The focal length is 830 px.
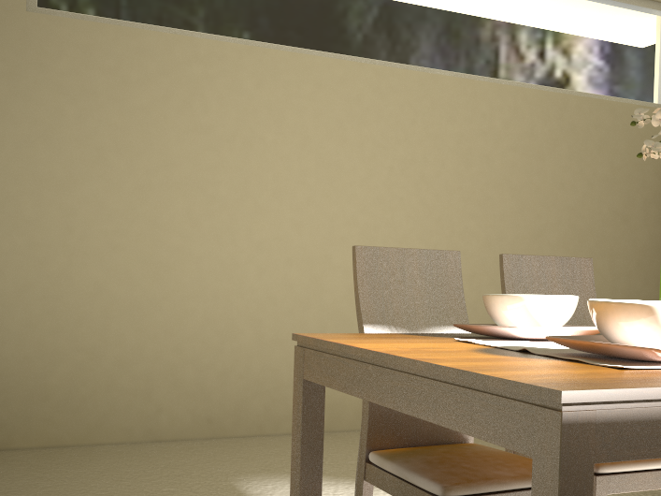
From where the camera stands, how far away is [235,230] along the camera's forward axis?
4.66 m

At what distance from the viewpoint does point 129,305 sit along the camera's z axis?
4.42 m

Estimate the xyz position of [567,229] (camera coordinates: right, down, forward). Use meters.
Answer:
(1.60, -0.12, 5.59)

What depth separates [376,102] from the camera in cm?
503

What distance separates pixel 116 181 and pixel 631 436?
3.67m

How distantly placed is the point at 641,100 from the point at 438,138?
1.83m

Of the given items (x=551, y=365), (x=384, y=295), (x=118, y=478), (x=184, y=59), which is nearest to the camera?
(x=551, y=365)

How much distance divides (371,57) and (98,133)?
1.75 metres

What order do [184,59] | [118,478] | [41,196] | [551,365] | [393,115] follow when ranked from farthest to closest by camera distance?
[393,115]
[184,59]
[41,196]
[118,478]
[551,365]

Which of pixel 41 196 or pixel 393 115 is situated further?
pixel 393 115

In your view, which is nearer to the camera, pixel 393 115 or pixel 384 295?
pixel 384 295

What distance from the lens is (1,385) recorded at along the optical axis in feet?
13.7

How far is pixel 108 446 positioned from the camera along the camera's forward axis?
4.32 m

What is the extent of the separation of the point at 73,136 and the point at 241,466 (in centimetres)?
189

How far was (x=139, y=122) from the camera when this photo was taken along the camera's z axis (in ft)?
14.7

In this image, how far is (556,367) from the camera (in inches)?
54.5

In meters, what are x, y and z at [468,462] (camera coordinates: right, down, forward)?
(0.34, 0.52, 2.00)

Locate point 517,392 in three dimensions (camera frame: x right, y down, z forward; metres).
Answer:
(0.27, 0.21, 1.17)

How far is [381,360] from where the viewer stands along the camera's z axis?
5.12 ft

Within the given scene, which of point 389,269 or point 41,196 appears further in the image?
point 41,196

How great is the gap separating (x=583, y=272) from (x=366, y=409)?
3.10 ft

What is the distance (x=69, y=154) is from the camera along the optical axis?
14.2ft

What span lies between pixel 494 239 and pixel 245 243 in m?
1.68
